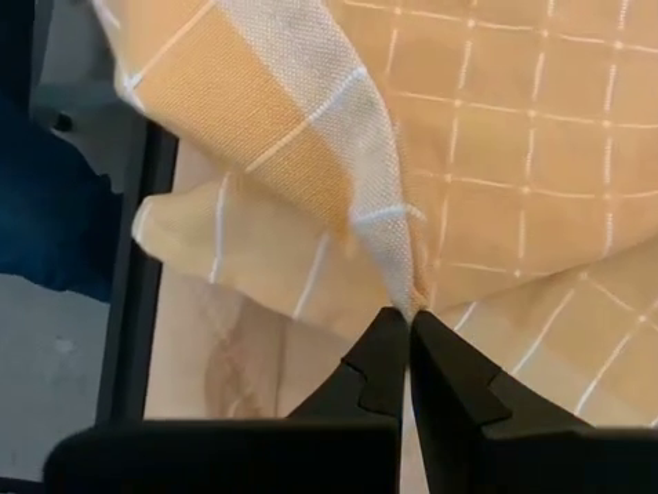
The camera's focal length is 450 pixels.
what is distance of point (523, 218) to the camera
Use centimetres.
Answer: 17.0
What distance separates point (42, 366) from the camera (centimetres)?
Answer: 106.4
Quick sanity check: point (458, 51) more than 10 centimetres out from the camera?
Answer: yes
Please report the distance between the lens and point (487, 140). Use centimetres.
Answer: 17.6
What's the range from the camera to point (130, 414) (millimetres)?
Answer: 191
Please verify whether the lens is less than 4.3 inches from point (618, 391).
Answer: no
